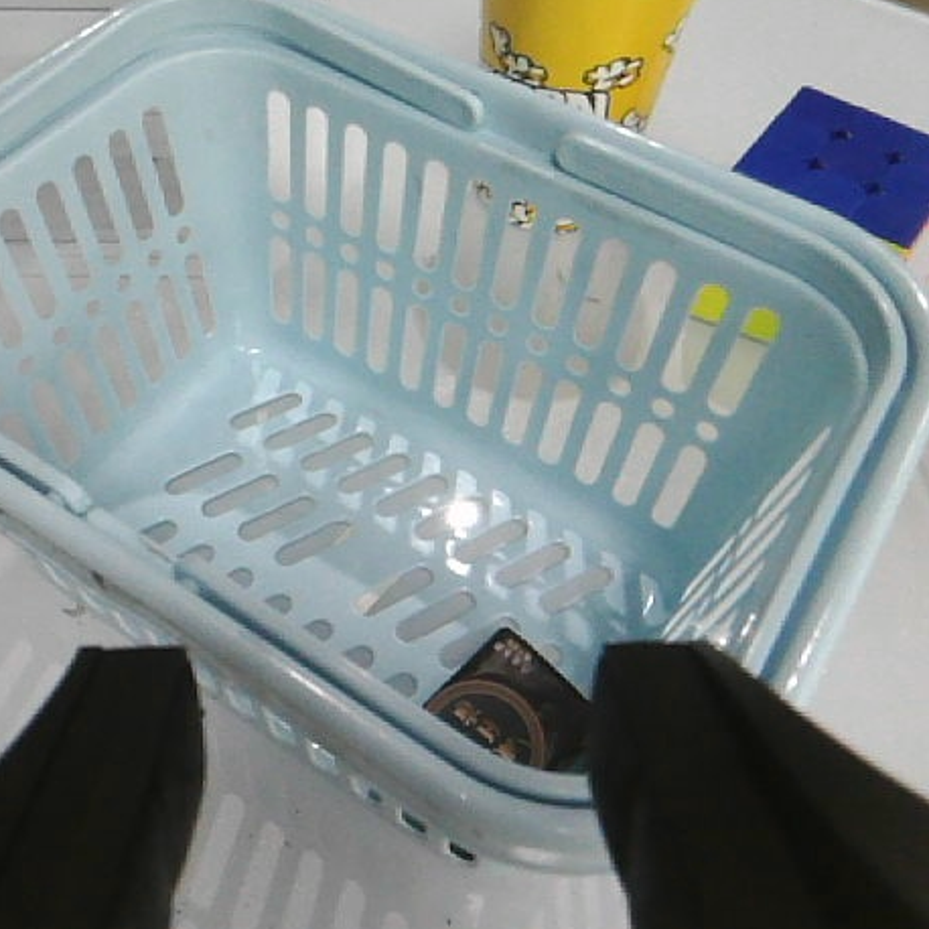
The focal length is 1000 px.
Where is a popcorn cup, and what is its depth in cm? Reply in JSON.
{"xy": [593, 47], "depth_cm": 47.2}
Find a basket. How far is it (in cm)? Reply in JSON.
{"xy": [345, 360], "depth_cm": 49.2}
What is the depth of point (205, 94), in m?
0.403
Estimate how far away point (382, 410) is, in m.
0.495
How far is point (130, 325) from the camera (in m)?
0.445
